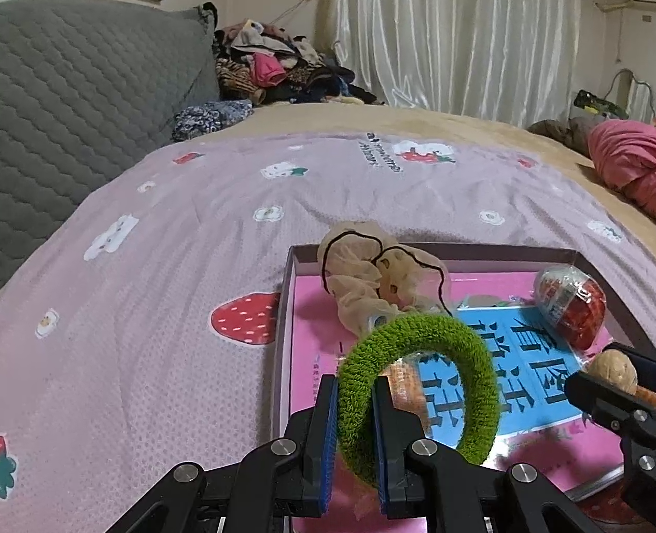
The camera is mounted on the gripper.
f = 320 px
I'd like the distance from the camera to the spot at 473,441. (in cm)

Approx. 10.6cm.

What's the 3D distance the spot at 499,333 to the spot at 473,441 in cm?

Approx. 13.7cm.

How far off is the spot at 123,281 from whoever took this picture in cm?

Approx. 27.0cm.

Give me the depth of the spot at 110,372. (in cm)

Approx. 18.6cm.

